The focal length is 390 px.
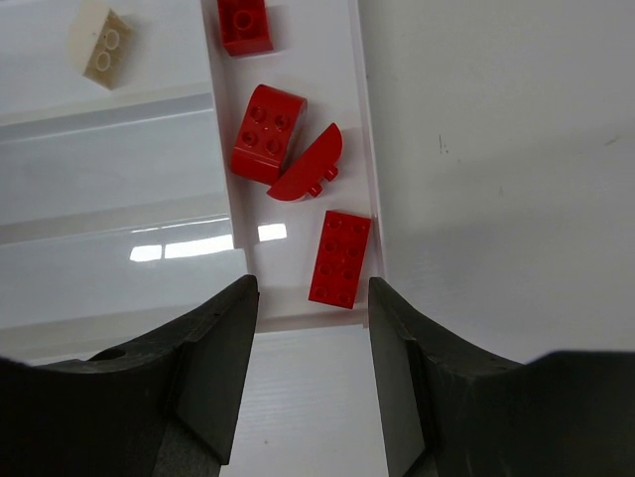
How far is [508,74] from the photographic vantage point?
0.904ft

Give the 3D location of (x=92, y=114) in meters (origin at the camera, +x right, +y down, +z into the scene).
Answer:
(-0.172, -0.089, 0.284)

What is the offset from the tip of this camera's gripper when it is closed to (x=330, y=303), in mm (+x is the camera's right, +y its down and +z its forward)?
(9, 27, 116)

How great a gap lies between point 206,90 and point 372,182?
0.447 ft

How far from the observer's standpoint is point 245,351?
132 mm

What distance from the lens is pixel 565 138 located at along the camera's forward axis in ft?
0.91

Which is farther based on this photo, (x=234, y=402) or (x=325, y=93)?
(x=325, y=93)

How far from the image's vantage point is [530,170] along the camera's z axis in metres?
0.28

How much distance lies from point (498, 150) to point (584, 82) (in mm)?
77

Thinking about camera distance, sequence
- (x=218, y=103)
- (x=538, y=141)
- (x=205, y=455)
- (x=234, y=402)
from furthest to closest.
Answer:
(x=538, y=141) → (x=218, y=103) → (x=234, y=402) → (x=205, y=455)

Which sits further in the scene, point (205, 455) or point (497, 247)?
point (497, 247)

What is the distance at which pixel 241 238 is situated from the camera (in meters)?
0.27

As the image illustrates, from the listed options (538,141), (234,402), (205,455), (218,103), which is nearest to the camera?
(205,455)

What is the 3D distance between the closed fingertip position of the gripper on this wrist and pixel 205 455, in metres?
0.07

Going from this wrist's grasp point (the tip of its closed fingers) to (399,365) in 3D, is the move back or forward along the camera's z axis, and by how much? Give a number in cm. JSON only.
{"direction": "back", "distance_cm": 6.5}

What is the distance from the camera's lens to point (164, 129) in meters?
0.28

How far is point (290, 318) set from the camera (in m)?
0.29

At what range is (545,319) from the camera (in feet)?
0.93

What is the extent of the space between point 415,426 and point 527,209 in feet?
0.82

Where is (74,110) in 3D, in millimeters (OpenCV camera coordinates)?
(-186, -92, 285)

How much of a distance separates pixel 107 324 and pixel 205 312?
0.767ft

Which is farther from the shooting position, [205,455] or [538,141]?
[538,141]

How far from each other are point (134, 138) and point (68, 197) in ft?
0.22

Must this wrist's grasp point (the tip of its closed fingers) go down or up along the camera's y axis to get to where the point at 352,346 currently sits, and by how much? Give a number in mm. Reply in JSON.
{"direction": "down", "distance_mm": 63}

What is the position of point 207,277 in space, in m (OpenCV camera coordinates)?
(-0.087, 0.031, 0.287)

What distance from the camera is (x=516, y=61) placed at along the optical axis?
27.5 centimetres
